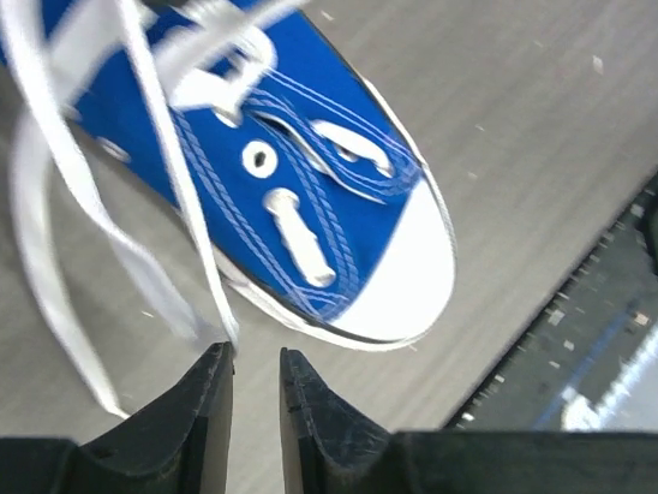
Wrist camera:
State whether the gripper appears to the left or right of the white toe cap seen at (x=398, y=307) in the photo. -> left
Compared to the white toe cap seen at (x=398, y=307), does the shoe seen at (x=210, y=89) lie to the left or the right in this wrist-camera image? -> left
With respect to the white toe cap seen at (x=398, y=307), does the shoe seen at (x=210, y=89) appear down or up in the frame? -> up
